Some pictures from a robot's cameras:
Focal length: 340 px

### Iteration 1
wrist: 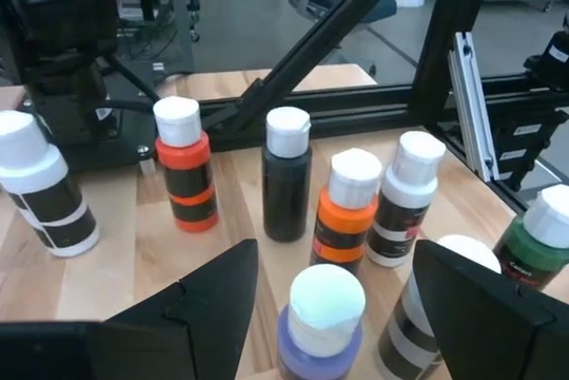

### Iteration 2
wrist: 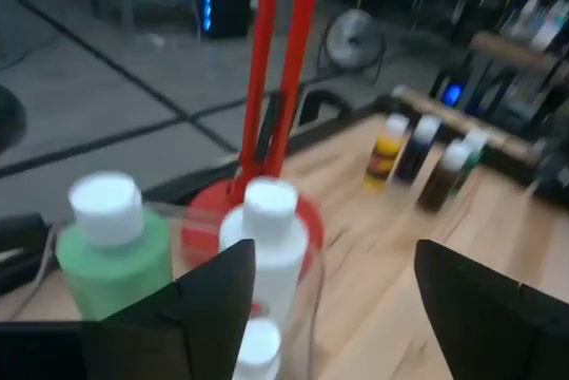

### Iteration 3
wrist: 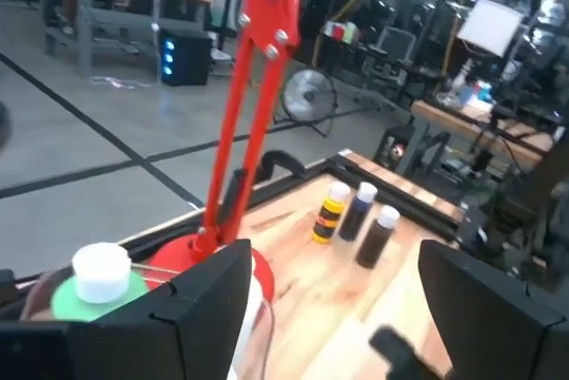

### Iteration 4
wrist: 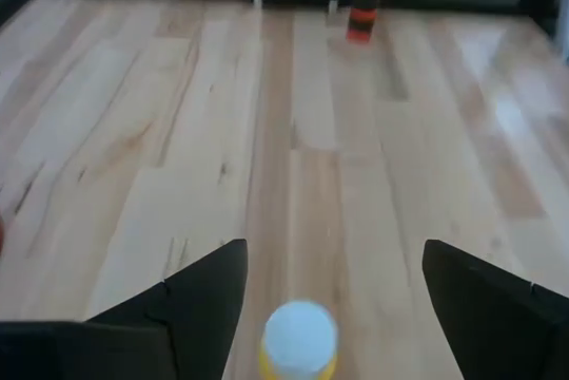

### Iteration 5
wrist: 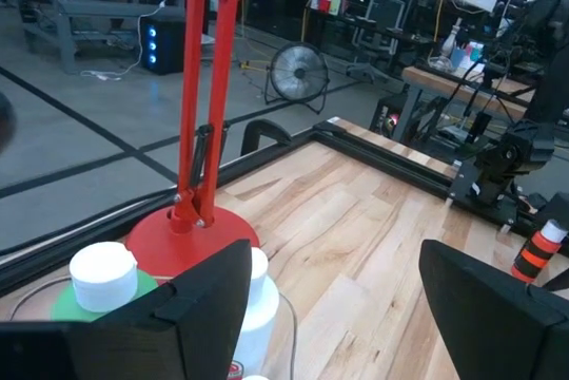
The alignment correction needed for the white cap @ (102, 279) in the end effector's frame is four inches left and one inch down.
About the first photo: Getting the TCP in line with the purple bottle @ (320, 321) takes zero inches left and one inch down.
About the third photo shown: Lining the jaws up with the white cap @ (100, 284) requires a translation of five inches left and two inches down.
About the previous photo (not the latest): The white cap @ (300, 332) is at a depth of five inches.
